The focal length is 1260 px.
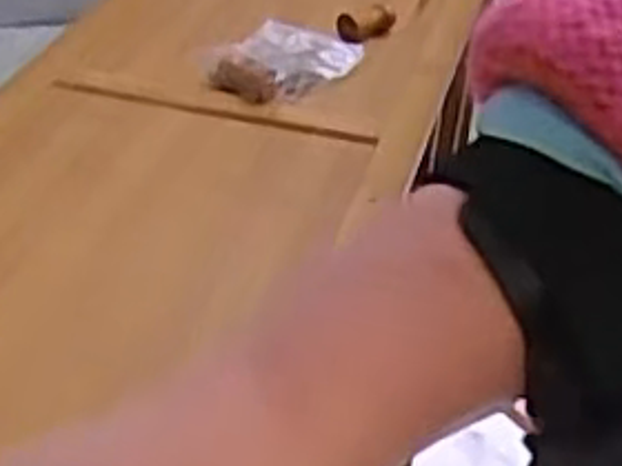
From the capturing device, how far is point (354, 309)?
0.258 m

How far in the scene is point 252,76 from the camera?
68.6 cm

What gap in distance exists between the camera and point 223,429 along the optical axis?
10.17 inches

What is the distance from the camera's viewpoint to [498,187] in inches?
10.54

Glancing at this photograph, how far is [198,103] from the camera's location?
68.0cm

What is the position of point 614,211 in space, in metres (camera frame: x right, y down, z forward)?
(0.060, -0.004, 0.259)

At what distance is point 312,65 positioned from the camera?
0.729 m

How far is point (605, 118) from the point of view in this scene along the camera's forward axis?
25.3 cm

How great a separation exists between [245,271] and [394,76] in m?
0.225

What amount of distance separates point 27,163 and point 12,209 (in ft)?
0.175

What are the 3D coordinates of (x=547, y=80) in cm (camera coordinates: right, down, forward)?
(4.8, -3.1, 26.4)

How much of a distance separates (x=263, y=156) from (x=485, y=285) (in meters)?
0.385

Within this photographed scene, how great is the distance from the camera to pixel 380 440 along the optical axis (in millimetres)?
262

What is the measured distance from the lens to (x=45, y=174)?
1.989 feet

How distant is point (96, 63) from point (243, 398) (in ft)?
1.599

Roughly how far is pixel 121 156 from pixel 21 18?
1.506 m

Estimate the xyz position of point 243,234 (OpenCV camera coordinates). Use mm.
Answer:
(-31, 1, 577)

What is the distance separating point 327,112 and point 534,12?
0.419 meters
